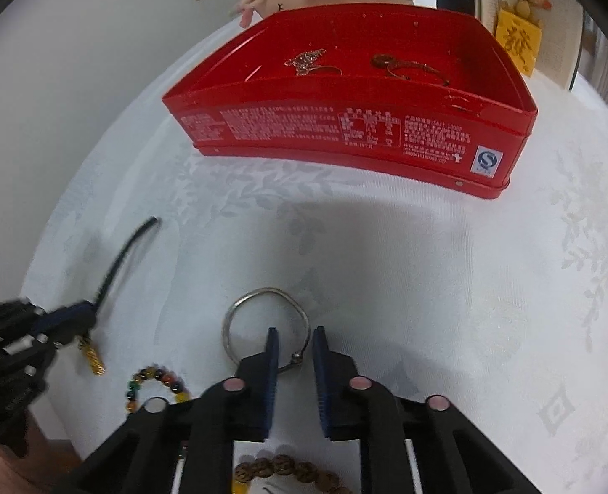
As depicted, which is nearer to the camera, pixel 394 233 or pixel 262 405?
pixel 262 405

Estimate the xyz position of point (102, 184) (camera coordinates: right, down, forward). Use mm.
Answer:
(-269, -92, 263)

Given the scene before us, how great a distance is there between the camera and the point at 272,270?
5.56 inches

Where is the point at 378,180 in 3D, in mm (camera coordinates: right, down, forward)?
(46, -42, 153)

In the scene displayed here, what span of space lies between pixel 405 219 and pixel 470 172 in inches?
1.94

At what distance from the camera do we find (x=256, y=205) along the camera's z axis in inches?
6.52

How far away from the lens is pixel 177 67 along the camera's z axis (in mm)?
427

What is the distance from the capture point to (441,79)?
0.20 metres

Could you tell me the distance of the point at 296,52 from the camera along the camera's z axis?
282mm

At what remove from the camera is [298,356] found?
0.12 metres

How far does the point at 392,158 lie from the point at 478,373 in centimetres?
12.5

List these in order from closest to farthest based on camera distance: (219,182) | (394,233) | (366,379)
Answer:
(366,379), (394,233), (219,182)

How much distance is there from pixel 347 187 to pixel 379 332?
0.09m

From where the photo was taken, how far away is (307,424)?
100mm

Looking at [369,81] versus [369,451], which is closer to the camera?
[369,451]

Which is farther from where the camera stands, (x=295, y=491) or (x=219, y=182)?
(x=219, y=182)

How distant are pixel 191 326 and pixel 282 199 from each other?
3.78 inches

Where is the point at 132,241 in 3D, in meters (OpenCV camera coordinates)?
(-0.143, -0.007, 0.182)

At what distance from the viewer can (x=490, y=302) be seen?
0.343 ft

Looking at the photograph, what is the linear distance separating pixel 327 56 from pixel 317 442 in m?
0.37

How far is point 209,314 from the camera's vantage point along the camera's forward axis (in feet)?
0.45

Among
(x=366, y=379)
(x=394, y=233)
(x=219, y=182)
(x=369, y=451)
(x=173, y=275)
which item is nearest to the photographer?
(x=369, y=451)
